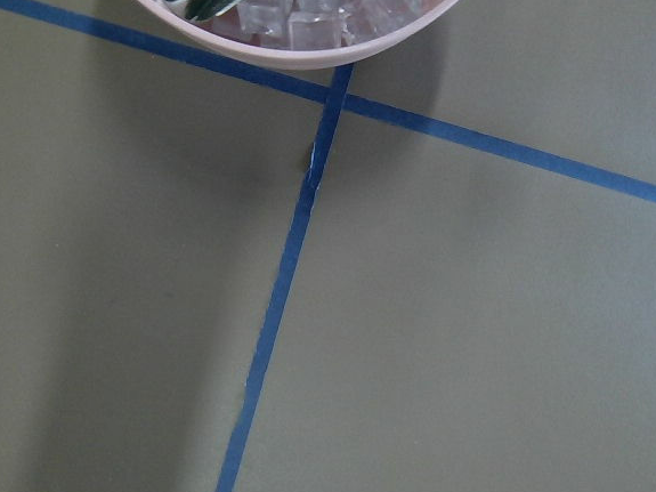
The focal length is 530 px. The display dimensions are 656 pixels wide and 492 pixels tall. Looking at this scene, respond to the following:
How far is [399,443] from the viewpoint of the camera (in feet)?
1.062

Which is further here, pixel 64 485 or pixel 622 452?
pixel 622 452

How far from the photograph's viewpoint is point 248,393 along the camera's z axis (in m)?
0.318

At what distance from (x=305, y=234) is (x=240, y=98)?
0.293ft

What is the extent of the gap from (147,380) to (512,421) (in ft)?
0.738

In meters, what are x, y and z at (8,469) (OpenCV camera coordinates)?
(-0.190, 0.133, 0.310)

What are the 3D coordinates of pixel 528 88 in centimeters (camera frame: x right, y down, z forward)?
(12.3, -9.6, 32.4)

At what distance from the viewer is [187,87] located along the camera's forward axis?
0.312 m

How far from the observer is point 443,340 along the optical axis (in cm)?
32.4

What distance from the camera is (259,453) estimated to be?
31.9cm

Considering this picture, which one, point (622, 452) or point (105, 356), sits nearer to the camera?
point (105, 356)

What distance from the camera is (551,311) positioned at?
32.8 centimetres

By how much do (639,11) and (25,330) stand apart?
16.50 inches

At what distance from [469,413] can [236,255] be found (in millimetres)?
173

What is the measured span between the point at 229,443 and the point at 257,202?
5.77 inches

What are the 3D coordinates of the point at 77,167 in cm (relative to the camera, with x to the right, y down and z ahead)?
(-14.7, -4.6, 30.9)

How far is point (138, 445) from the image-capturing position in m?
0.314

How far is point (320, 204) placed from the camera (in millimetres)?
318

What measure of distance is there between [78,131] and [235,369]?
0.168m

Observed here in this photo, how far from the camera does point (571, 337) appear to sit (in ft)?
1.080
